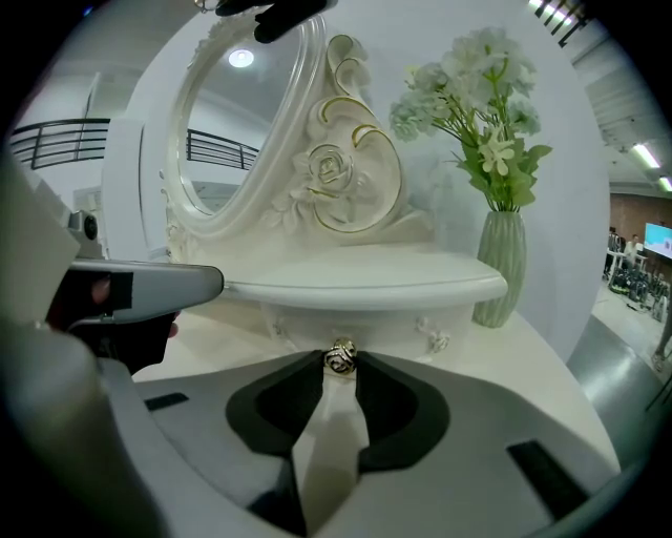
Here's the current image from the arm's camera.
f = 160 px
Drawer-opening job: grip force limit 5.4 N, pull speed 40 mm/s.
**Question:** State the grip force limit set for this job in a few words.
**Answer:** 5.4 N

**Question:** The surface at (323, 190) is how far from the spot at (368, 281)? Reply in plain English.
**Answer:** The distance separating the spot at (368, 281) and the surface at (323, 190) is roughly 0.140 m.

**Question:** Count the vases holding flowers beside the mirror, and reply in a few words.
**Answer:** one vase

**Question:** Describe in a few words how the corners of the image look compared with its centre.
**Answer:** dark, with black vignetting

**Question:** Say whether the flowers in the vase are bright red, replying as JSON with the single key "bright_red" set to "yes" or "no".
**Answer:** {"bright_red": "no"}

